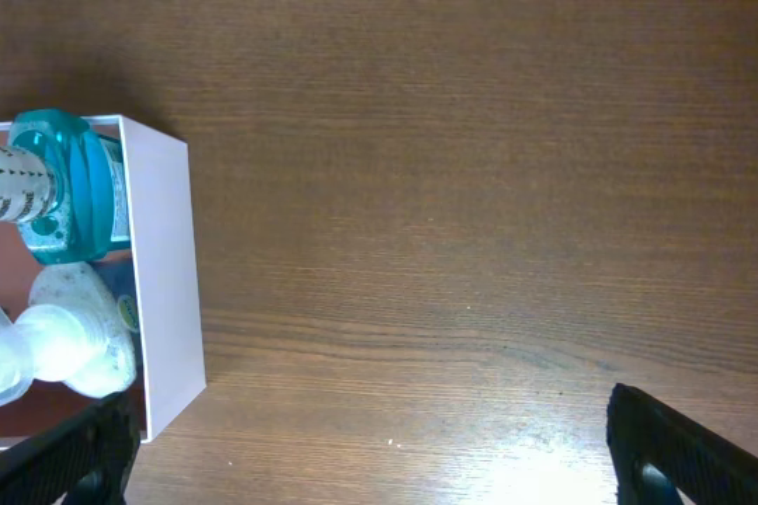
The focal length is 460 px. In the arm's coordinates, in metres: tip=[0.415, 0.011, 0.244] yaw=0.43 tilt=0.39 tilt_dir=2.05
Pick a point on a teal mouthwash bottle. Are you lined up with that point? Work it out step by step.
Teal mouthwash bottle: at (42, 183)
Where the gripper would land: (363, 282)
Error right in the picture ≈ -0.140 m
Error up in the picture ≈ 0.060 m
Picture right, in the arm's axes = (cos(yaw), sin(yaw)) = (cos(0.43), sin(0.43)) = (0.909, 0.417)
Picture up, in the arm's axes = (-sin(yaw), cos(yaw)) = (-0.417, 0.909)
Move = error right * picture right + error up * picture up = -0.140 * (0.909, 0.417) + 0.060 * (-0.417, 0.909) = (-0.152, -0.004) m
Goal = tip + move = (0.415, 0.011) + (-0.152, -0.004) = (0.263, 0.007) m
Length of the move = sqrt((-0.152)^2 + (-0.004)^2) = 0.152 m
Lined up (within 0.02 m)? 0.152 >= 0.02, so no
